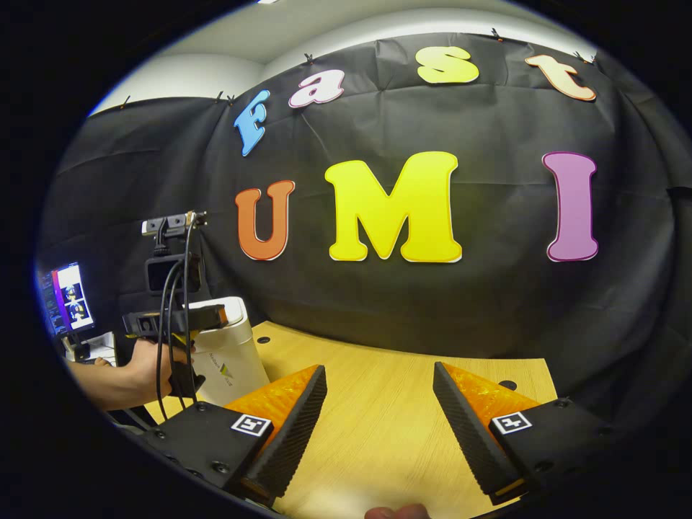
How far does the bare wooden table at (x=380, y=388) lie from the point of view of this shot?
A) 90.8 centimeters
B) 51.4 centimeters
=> B
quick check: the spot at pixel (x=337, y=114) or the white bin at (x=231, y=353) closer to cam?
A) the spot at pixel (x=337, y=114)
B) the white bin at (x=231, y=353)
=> B
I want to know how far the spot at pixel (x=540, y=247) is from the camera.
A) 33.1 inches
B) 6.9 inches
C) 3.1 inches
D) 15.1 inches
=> D
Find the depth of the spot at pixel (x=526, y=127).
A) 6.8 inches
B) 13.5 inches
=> B
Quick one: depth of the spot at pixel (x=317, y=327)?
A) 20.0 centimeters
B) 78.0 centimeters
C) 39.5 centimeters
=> B
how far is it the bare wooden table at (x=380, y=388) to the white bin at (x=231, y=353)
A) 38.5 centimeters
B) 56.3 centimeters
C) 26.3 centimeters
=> A
